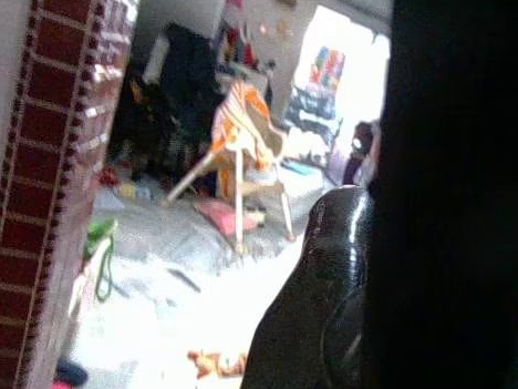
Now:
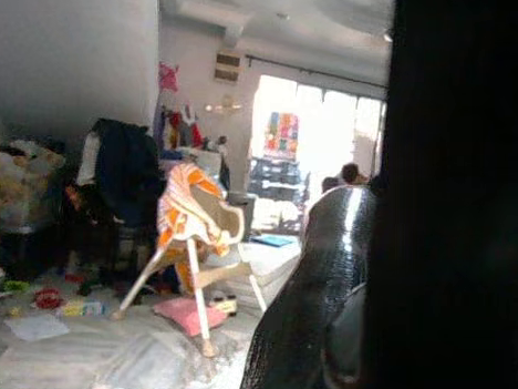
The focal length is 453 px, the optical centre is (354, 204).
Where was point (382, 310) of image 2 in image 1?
on the gripper
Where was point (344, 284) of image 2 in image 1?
on the gripper
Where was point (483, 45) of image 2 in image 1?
on the gripper
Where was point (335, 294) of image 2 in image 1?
on the gripper
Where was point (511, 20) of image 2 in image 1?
on the gripper
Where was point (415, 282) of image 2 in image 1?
on the gripper
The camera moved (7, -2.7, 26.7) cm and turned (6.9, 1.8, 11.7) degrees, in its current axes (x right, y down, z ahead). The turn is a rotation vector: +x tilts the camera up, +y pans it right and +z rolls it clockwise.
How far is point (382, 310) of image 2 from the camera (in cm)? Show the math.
Match in image 1: it moves with the camera, so can't triangulate
Depth by eye: about 5.9 cm
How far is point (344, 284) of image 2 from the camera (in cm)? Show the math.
Match in image 1: it moves with the camera, so can't triangulate
Depth by eye: about 7.2 cm
